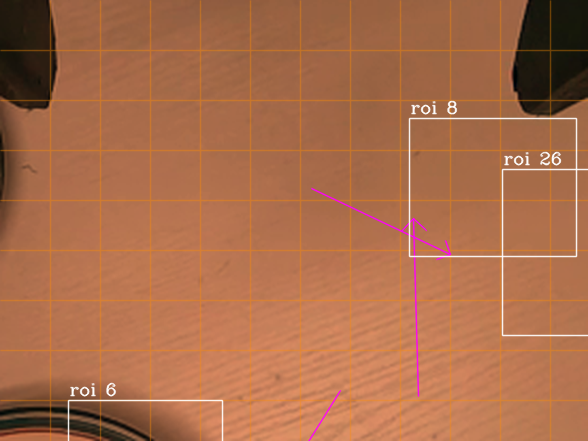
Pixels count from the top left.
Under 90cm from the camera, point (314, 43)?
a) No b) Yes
b

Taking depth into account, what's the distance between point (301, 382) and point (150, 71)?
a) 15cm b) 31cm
a

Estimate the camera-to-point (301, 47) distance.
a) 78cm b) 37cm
b

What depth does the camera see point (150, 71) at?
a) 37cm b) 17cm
a

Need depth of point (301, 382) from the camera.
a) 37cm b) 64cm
a

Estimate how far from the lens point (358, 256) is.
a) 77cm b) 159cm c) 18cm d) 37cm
d

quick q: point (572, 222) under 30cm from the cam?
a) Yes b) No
b

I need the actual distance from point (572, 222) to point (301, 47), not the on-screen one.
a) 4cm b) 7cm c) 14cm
c

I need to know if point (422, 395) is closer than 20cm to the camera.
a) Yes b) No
b

